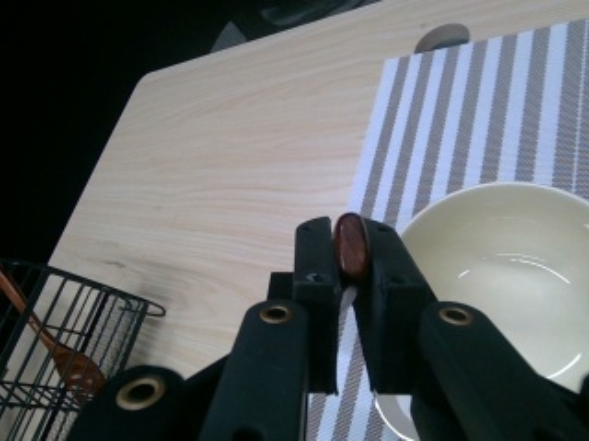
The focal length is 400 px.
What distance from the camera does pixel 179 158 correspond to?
53.1 centimetres

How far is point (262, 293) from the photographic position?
356mm

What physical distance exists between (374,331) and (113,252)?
51.4 centimetres

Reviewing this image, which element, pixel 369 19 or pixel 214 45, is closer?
pixel 369 19

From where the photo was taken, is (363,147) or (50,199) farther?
(50,199)

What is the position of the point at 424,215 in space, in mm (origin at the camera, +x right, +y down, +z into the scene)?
(73, -3, 225)

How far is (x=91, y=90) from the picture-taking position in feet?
3.901

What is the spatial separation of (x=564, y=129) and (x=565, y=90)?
33 millimetres

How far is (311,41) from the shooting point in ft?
1.570

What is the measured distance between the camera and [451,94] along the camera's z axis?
33.4 cm

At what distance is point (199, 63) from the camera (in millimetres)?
618

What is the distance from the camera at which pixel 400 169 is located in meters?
0.330

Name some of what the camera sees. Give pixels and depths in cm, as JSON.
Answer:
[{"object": "bowl", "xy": [519, 276], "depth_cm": 23.6}]

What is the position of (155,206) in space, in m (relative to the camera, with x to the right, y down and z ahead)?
(-0.178, -0.018, 0.517)

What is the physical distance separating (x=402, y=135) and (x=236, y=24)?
1.570 metres

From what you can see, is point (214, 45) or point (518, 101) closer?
point (518, 101)

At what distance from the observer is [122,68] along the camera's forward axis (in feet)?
4.185

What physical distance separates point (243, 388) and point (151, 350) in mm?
395
